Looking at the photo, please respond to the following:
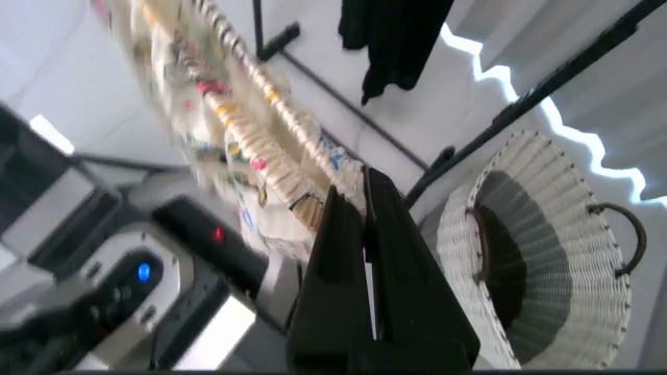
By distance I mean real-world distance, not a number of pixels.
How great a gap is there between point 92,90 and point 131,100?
0.118 m

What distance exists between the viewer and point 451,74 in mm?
1277

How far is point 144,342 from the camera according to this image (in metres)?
0.468

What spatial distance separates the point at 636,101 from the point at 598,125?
0.455ft

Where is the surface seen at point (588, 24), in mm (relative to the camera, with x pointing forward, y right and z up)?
(958, 739, 471)

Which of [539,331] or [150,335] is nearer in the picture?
[150,335]

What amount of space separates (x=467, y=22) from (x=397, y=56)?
69.1cm

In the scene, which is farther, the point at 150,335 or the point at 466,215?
the point at 466,215

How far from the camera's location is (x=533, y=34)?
1.075m

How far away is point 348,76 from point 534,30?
61.2 cm

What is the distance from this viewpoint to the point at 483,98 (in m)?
1.261

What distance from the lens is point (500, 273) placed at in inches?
38.25

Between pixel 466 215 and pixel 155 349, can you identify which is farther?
pixel 466 215

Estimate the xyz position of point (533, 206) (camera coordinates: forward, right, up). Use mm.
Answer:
(837, 504, -47)

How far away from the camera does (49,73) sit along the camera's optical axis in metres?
1.034

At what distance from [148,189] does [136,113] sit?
1.402ft

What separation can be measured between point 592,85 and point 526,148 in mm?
551

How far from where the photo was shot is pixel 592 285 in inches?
27.46

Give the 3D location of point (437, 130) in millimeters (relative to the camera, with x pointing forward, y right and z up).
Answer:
(1205, 379, 205)

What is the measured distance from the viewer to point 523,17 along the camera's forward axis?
105.1 centimetres

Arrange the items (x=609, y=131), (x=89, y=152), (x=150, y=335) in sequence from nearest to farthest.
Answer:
1. (x=150, y=335)
2. (x=89, y=152)
3. (x=609, y=131)

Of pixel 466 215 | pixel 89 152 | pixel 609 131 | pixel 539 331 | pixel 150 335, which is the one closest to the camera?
pixel 150 335

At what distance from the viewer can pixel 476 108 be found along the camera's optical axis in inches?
49.08
